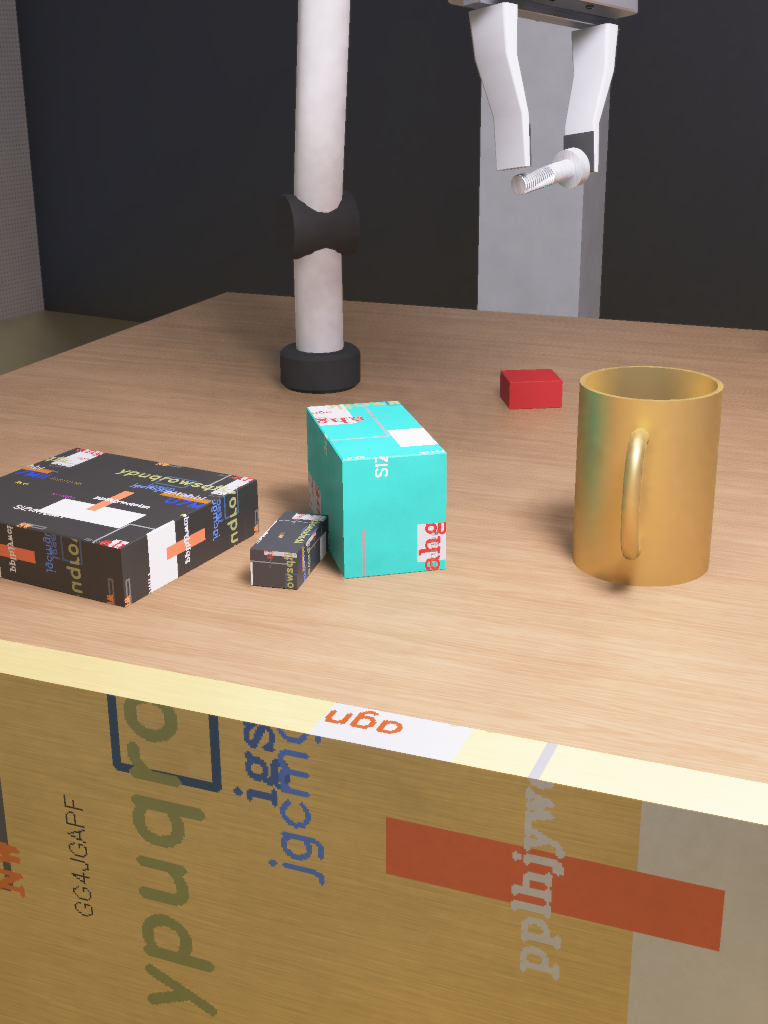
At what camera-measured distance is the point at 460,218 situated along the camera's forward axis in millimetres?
3824

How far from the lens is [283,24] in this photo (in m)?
3.921

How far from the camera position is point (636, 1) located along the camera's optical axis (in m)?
0.798

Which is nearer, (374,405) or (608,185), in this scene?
(374,405)

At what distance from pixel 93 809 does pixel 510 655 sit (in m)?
0.322

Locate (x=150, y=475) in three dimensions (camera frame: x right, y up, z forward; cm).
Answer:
(-15.2, 2.4, 87.2)

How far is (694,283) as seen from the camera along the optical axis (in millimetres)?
3542

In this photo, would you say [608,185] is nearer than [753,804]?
No

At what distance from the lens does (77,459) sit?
90.6 cm

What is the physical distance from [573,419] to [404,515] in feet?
1.205

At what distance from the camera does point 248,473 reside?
0.994 meters

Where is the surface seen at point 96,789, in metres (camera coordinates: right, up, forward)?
(-0.090, -0.087, 0.421)

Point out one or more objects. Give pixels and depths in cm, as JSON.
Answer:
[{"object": "bolt", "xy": [562, 171], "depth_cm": 79.4}]

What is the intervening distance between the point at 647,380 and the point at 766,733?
10.82 inches

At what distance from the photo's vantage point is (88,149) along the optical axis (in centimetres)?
442.2

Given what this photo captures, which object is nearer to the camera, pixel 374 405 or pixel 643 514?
pixel 643 514

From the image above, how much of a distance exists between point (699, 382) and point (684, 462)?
0.227ft

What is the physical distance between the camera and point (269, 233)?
13.664 feet
